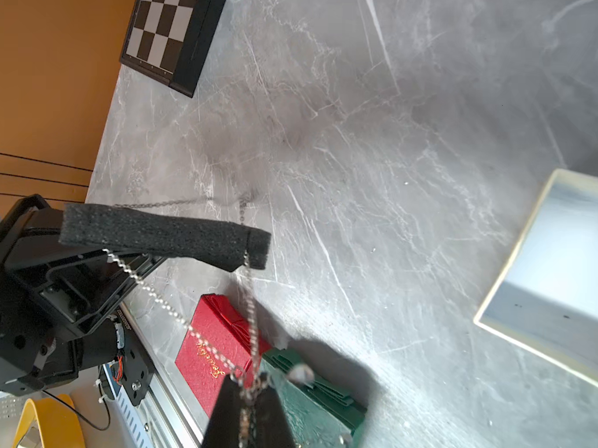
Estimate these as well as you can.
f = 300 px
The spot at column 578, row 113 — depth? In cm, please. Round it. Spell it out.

Twenty centimetres.

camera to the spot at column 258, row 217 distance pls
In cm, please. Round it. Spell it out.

Thirty-one centimetres.

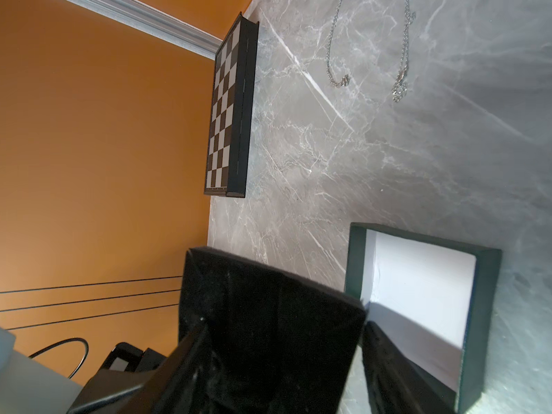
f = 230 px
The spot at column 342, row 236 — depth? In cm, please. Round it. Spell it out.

Twenty-three centimetres.

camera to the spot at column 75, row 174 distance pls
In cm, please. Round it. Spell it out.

Fifty-five centimetres.

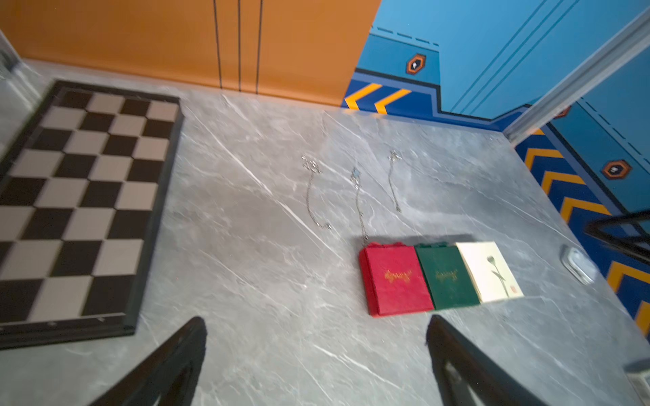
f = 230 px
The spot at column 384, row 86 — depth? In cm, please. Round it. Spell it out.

Fifty-four centimetres.

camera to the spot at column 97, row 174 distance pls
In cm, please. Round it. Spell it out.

Twenty-eight centimetres.

